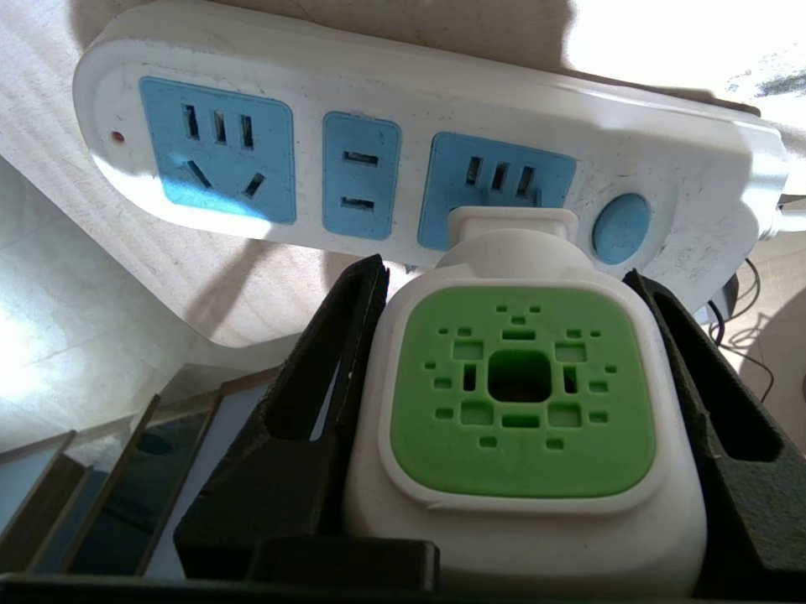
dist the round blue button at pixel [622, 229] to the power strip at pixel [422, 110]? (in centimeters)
6.3 cm

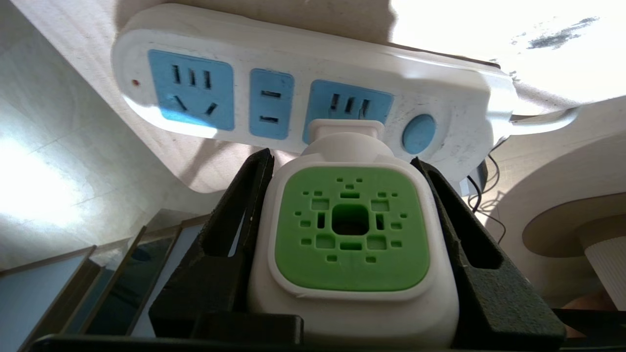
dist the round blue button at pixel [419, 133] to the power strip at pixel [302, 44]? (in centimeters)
6.8 cm

